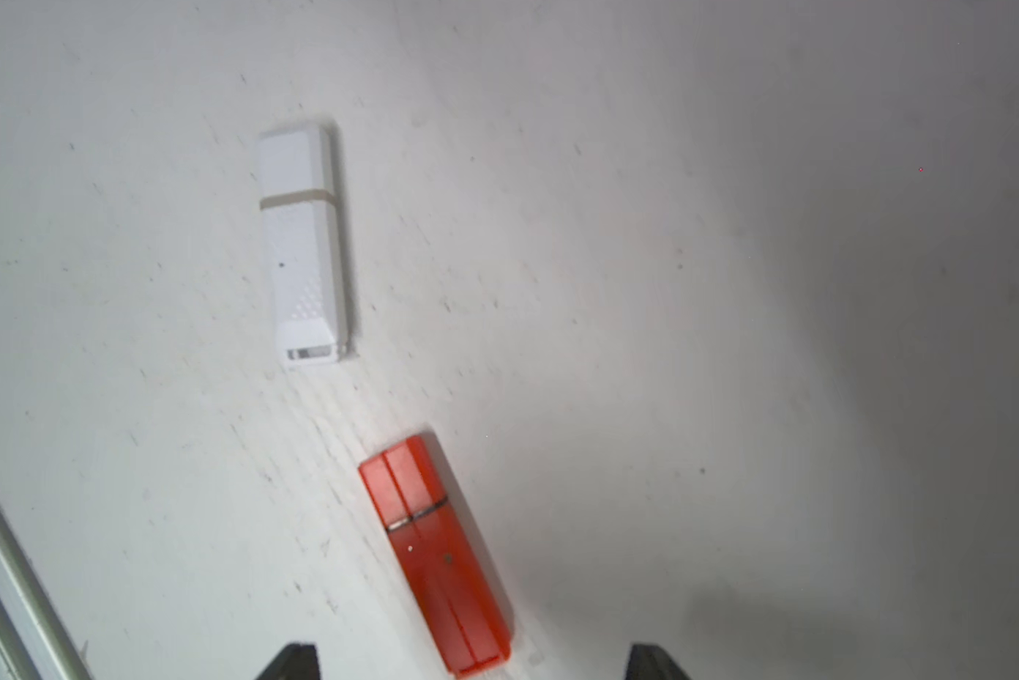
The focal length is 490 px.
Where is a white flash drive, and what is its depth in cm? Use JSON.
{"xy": [305, 243], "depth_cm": 11.8}
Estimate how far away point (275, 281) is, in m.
0.12
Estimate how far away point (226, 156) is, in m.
0.13
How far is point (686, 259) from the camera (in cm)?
10.8
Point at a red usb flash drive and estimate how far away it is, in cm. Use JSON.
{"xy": [435, 555], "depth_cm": 11.7}
